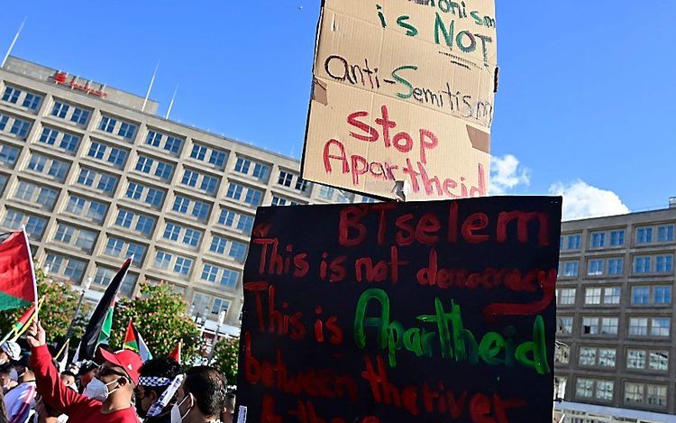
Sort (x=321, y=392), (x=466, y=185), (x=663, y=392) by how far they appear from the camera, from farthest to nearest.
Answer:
(x=663, y=392)
(x=466, y=185)
(x=321, y=392)

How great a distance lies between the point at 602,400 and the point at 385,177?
4914 cm

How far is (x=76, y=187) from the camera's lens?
52.8 m

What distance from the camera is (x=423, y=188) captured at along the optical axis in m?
3.85

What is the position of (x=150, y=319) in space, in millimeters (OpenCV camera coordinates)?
(-11395, 6583, 36005)

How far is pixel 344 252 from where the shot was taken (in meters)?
2.95

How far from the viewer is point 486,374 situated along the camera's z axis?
2.36 m

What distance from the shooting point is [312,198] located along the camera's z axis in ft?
178

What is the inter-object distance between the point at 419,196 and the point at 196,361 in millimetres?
41788

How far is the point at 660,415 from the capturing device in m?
40.5

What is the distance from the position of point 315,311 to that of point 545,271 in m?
1.14

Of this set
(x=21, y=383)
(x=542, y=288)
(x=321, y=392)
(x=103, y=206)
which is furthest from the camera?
(x=103, y=206)

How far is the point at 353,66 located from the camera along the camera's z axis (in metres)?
3.97

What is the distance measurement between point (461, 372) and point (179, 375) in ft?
9.53

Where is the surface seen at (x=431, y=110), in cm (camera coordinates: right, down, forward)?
(65, -69, 406)

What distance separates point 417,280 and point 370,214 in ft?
1.44

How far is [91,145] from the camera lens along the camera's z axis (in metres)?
54.3

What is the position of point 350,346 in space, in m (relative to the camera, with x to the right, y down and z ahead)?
(0.06, 0.64, 2.75)

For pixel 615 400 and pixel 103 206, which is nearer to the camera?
pixel 615 400

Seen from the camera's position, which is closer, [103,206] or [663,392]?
[663,392]

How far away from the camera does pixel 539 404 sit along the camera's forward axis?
7.18ft

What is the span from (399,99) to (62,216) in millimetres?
53787

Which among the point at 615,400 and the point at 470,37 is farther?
the point at 615,400
